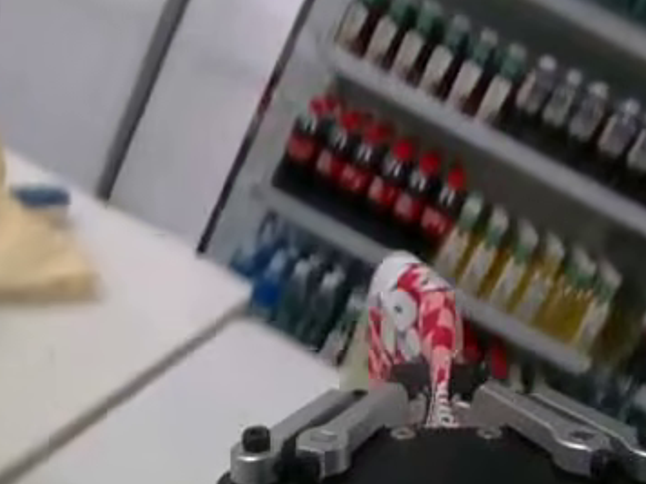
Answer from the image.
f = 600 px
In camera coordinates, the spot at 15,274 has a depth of 0.5 metres.
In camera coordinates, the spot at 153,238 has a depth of 0.7 metres.
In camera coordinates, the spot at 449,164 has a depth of 1.5 metres.
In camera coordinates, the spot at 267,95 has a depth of 1.3 metres.
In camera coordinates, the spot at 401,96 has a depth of 1.3 metres.
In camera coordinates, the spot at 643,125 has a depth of 1.3 metres.
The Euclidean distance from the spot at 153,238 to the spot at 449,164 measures 1.0 metres.
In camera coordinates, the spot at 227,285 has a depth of 0.7 metres.
